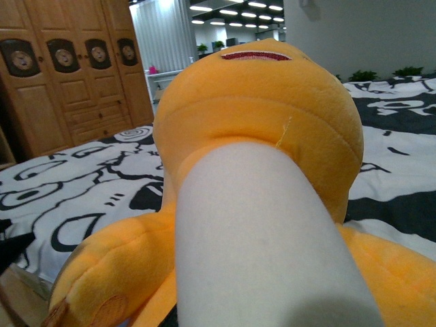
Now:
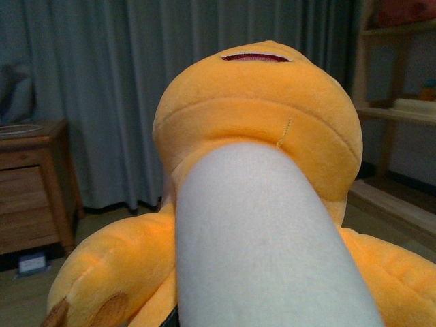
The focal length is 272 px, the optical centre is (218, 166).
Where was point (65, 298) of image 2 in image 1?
on the gripper
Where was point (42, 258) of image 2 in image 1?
hidden
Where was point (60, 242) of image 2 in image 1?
hidden
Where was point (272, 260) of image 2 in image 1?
moved
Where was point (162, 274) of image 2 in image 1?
moved
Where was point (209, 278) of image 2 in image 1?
moved
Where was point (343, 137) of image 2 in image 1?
moved
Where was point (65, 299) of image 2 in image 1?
on the gripper
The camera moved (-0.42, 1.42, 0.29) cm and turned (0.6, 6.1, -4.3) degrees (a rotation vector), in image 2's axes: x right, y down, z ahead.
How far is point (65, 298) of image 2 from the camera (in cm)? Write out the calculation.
Same point in image 1: it moves with the camera, so can't triangulate
Depth by eye ≈ 7.5 cm
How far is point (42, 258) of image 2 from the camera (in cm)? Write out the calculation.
Same point in image 1: hidden, so can't triangulate
Depth by eye ≈ 96.1 cm
